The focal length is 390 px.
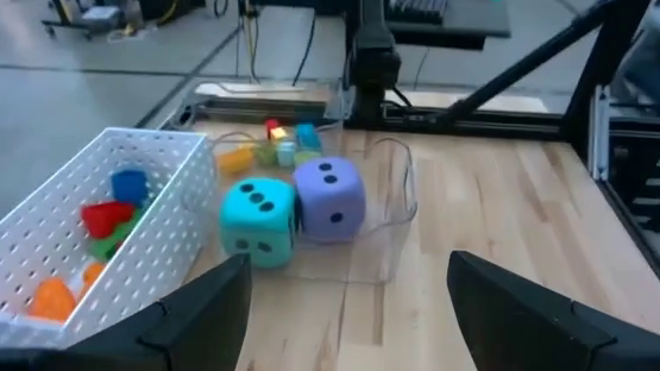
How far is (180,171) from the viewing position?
42.5 centimetres

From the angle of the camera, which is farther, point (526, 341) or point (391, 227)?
point (391, 227)

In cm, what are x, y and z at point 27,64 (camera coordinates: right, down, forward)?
(-266.6, -106.5, 331.1)

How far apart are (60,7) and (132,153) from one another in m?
4.650

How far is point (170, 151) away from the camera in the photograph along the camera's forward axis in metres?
0.505

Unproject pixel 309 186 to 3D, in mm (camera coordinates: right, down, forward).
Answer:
(-25, 1, 467)

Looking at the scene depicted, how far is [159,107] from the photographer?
2.671 m

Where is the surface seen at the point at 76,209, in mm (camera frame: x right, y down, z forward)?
(-306, 29, 451)

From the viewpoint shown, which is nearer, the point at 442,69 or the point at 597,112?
the point at 597,112

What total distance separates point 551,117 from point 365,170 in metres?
0.377

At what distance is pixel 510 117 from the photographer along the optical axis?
730mm

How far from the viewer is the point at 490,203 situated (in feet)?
1.864

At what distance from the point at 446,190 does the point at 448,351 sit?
0.876 feet

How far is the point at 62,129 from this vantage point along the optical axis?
7.974ft

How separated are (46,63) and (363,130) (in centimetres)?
374.7

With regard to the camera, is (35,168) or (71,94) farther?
(71,94)

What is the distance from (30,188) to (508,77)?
2286mm

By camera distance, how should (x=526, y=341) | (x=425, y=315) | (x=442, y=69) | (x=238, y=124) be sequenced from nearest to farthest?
1. (x=526, y=341)
2. (x=425, y=315)
3. (x=238, y=124)
4. (x=442, y=69)

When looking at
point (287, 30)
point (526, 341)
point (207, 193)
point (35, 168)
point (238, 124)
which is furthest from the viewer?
point (287, 30)

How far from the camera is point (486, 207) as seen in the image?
56.1 cm

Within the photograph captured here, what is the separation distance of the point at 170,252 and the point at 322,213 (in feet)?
0.587

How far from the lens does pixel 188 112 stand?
764 millimetres

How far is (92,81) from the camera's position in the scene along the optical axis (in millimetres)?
3019
